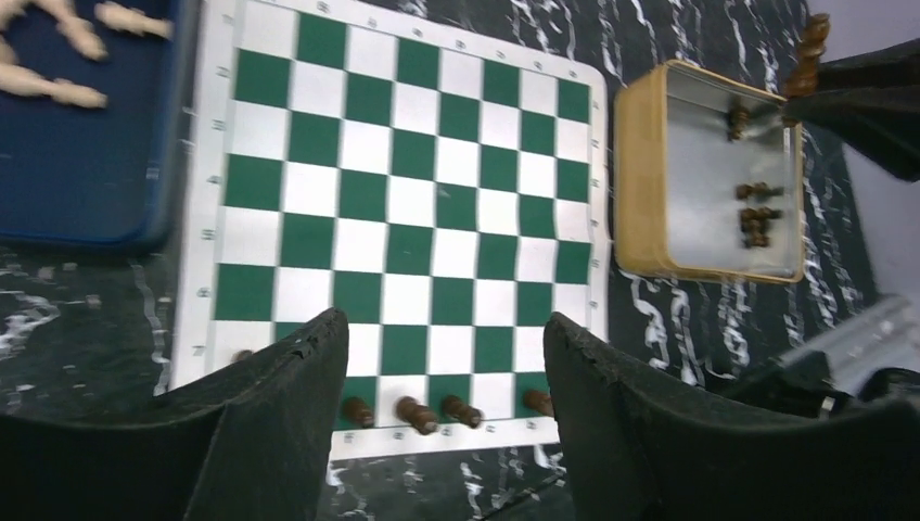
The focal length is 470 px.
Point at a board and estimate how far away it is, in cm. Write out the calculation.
Pixel: (397, 200)
Opposite edges: (185, 217), (606, 251)
Apparent size = sqrt((606 - 185)**2 + (251 - 217)**2) = 422 px
True size ~ 33.2 cm
Depth = focal length * true size / apparent size = 470 * 33.2 / 422 = 37.0 cm
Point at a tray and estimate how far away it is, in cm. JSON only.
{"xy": [681, 165], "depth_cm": 46.5}
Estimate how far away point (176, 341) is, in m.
0.290
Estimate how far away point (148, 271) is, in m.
0.287
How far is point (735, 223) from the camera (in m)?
0.489
